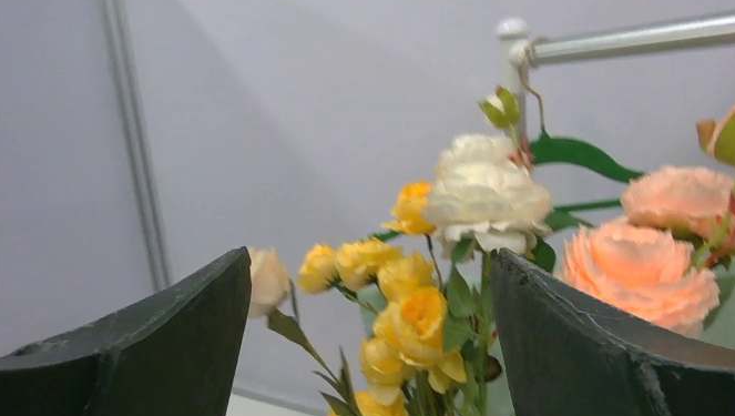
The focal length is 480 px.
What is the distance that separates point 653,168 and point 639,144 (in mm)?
31

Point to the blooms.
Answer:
[482, 195]

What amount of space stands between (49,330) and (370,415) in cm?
72.7

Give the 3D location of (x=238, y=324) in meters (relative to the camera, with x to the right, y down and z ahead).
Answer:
(-0.036, 0.032, 0.134)

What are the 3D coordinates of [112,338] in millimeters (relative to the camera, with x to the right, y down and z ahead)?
(-42, 22, 80)

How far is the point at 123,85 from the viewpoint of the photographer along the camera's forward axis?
34.39 inches

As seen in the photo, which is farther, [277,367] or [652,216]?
[277,367]

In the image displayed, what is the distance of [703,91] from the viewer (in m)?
0.502

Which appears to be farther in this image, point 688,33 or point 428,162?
point 428,162

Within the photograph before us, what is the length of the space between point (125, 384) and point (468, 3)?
0.620 metres

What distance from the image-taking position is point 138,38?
2.826ft

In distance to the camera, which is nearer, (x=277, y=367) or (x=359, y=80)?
(x=359, y=80)

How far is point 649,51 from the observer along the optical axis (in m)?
0.325

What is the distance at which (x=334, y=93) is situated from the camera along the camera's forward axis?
71.6cm

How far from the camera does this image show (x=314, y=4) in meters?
0.699

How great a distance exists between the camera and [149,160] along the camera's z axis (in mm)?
916

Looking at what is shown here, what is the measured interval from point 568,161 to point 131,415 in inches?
15.85

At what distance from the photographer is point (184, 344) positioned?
0.319 ft
